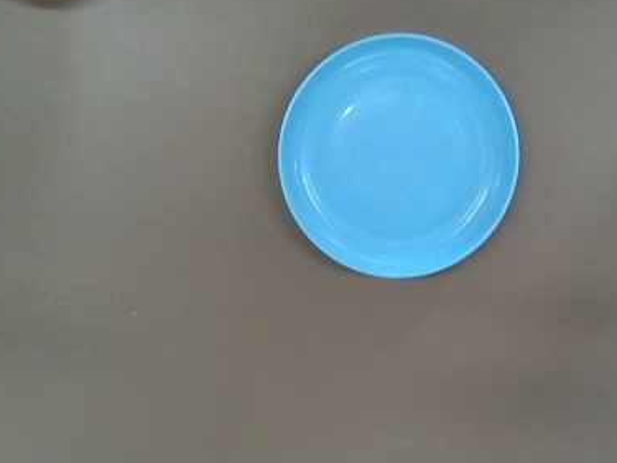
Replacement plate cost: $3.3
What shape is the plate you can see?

The plate is round.

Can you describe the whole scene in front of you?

I'm looking down at a plain brownish-grey surface with an empty, shiny light blue plate on it, right of centre near the top. A small part of a brownish object shows at the top left edge, but I can't tell what it is. The rest of the surface is mostly bare, with soft shadows towards the right.

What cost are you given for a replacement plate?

$3.3

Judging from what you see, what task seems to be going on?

No task is clearly under way, though I may be about to pick something up or set something down on this surface.

If I'm looking through this camera, how far away is the blue plate @ (398, 155)? No need to be exact. Spell it out.

five hundred forty-four millimetres

